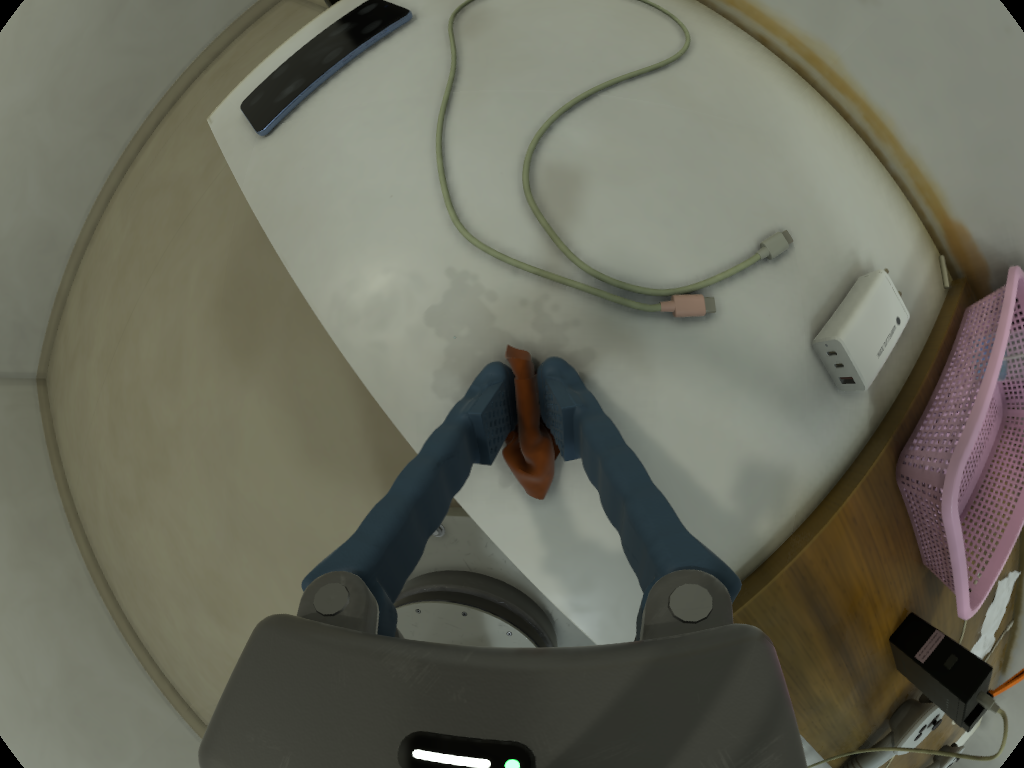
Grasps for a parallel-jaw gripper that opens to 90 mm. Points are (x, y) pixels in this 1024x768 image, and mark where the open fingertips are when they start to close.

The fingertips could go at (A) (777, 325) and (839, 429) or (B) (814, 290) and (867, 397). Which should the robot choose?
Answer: B

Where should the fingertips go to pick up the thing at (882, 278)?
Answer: [[821, 279], [881, 378]]

